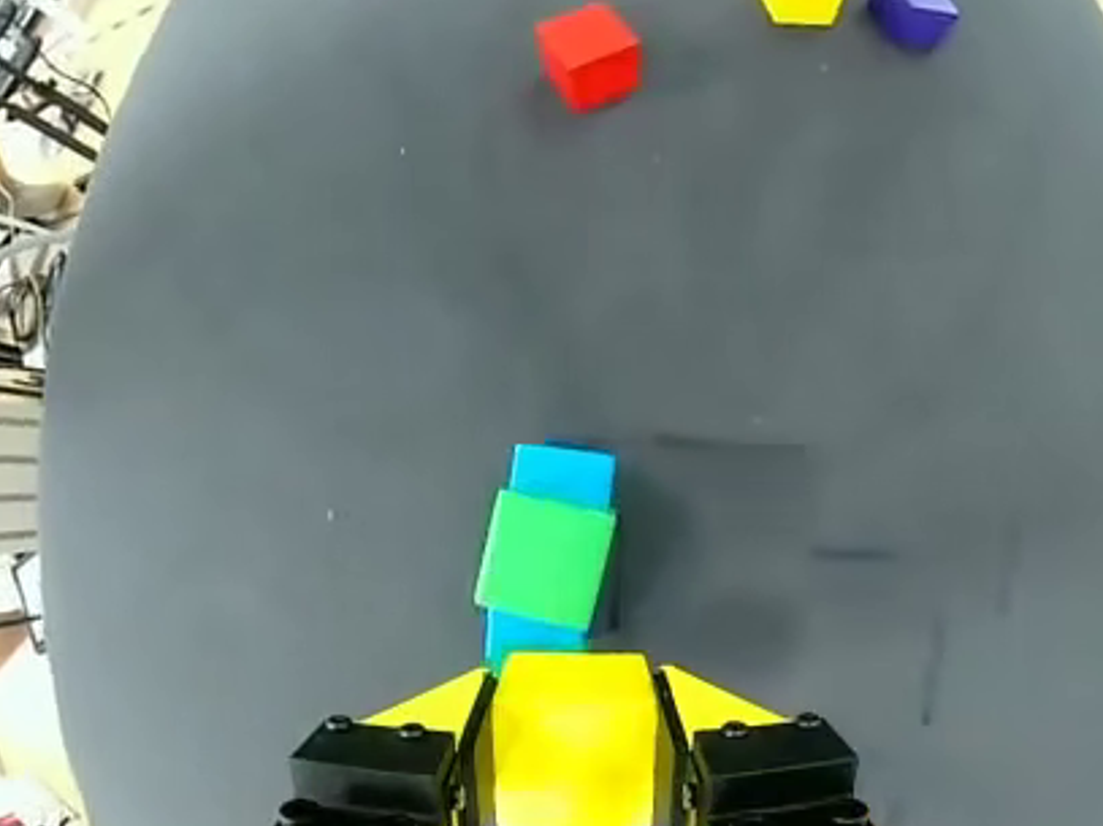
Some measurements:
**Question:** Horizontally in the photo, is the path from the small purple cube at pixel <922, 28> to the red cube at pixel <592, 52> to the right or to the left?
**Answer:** left

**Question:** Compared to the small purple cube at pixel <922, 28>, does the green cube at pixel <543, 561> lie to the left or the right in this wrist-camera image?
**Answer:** left

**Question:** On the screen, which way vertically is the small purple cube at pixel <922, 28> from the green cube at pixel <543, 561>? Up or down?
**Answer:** up

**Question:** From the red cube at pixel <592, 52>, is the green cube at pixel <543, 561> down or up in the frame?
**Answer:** down

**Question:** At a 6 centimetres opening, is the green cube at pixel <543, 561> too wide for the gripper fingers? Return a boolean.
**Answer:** false

